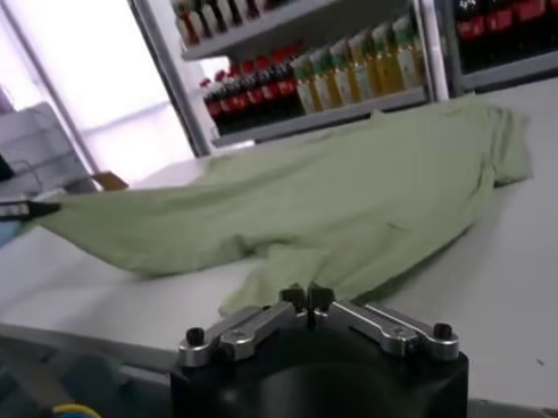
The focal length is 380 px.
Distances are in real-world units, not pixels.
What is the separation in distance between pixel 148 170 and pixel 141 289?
263.6cm

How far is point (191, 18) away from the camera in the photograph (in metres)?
1.44

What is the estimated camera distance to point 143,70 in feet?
8.11

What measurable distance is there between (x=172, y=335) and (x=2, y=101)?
3.61 metres

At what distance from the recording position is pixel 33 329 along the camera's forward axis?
0.45 m

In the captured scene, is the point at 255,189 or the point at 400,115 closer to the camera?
the point at 255,189

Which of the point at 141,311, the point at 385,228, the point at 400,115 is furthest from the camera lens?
the point at 400,115

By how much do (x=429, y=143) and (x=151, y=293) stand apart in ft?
1.26

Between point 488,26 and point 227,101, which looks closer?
point 488,26

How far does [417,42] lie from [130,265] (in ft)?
3.40

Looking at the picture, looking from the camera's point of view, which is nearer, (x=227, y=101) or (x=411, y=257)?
(x=411, y=257)

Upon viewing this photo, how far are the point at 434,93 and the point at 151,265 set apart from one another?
0.92 metres

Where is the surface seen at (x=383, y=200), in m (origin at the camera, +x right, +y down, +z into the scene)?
(0.109, -0.009, 0.388)

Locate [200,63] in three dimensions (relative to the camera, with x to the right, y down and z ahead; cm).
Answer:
(-44.8, -83.7, 219.0)

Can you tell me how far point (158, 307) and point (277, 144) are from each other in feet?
1.59

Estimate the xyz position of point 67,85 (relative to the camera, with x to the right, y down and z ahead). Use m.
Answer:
(-1.557, -0.908, 2.849)

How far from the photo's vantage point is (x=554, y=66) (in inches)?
37.69

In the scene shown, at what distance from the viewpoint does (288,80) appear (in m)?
1.35

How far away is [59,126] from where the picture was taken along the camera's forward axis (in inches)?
121.27

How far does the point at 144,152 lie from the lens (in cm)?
281.9

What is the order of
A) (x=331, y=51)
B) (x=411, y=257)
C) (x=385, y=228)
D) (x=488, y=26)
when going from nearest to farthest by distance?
(x=411, y=257), (x=385, y=228), (x=488, y=26), (x=331, y=51)

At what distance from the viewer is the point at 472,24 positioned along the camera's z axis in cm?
100.9

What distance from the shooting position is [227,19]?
4.514ft
